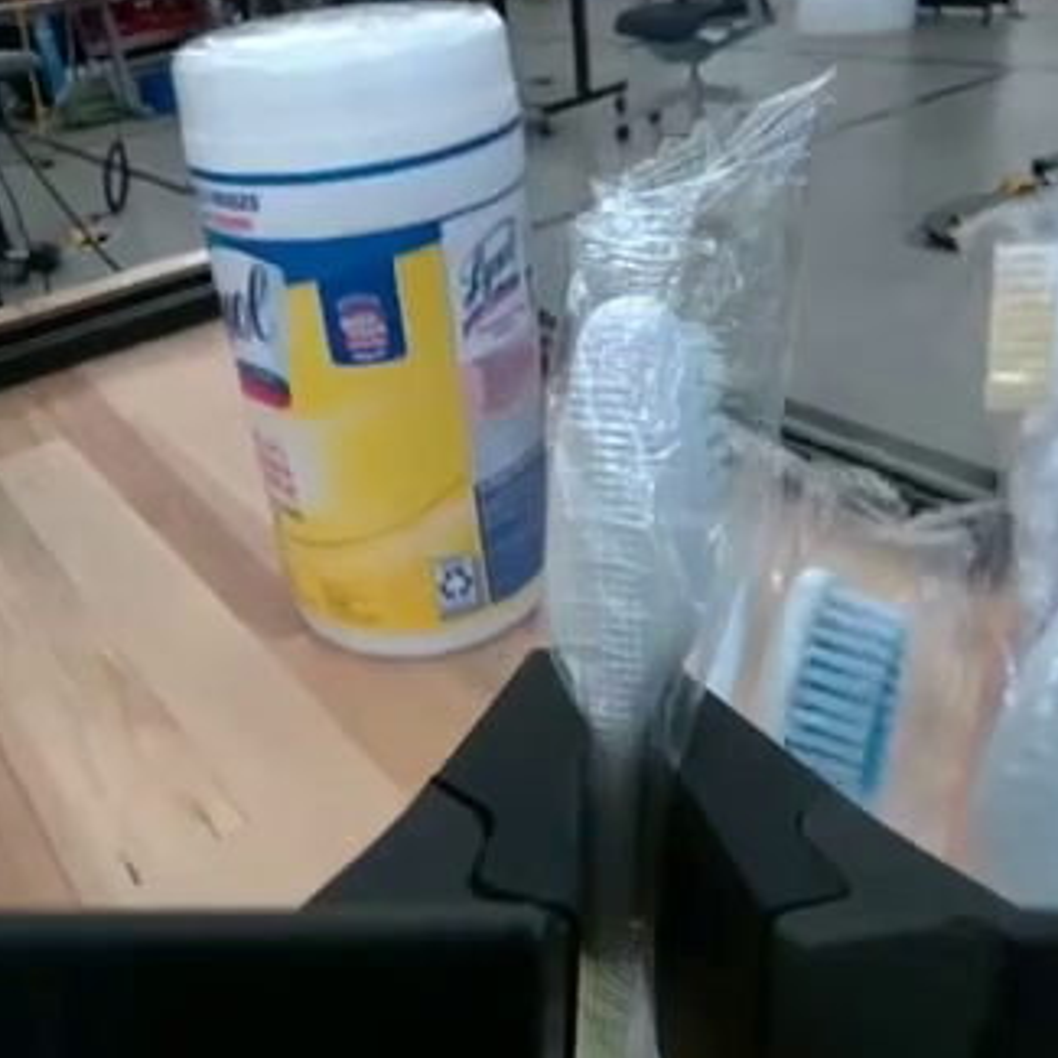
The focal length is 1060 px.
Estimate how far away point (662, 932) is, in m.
0.082
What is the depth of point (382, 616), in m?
0.383
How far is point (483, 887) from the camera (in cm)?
6.2
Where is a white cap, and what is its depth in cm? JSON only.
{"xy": [349, 86], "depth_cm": 29.4}
